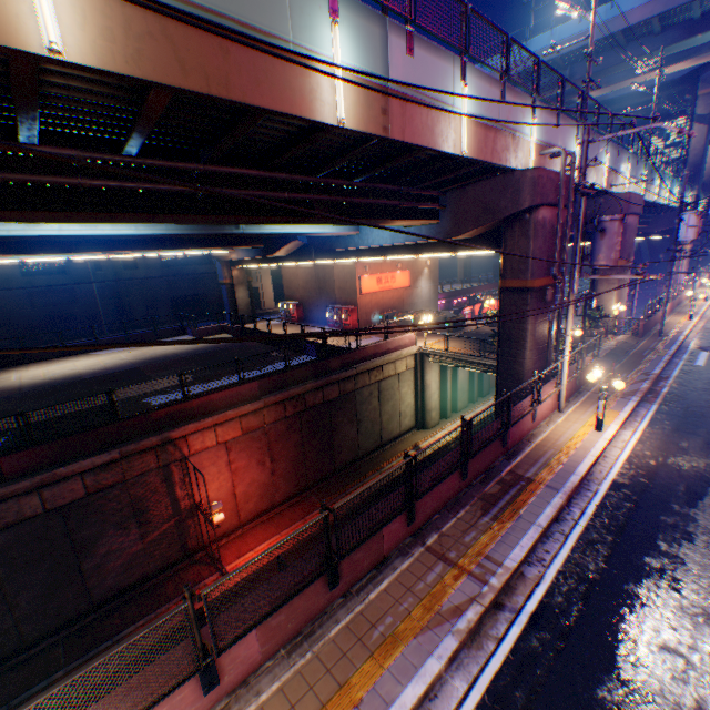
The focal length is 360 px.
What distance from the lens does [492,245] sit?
16.4 metres

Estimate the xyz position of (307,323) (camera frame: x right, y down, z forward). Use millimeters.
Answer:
(-4922, -3301, 37062)

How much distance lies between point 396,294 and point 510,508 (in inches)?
1084

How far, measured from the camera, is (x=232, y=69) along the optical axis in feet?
20.6

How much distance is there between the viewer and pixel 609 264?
457 inches

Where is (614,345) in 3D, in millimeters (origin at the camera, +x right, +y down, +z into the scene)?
(15814, -576, 21672)

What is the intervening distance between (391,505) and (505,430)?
5.12 m

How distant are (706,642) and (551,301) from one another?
42.8 ft

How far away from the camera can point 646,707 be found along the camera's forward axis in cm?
525

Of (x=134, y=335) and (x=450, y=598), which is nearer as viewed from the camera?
(x=450, y=598)

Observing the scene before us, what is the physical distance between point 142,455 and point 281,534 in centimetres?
736

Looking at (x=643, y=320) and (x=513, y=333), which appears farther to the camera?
(x=643, y=320)

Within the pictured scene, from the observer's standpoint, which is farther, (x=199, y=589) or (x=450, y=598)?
(x=199, y=589)

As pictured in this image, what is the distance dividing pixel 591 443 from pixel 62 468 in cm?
1793

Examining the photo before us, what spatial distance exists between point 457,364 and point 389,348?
487 centimetres

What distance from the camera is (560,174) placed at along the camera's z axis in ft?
46.9

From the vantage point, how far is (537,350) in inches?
632

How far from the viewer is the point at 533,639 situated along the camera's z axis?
20.5 feet

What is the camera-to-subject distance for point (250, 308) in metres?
38.9

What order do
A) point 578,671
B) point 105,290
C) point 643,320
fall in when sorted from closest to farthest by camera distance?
point 578,671
point 643,320
point 105,290

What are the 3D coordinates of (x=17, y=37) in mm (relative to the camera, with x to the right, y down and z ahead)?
(-4293, -4039, 4512)

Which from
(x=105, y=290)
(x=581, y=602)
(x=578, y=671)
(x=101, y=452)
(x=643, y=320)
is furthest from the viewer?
(x=105, y=290)

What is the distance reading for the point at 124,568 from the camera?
46.5ft
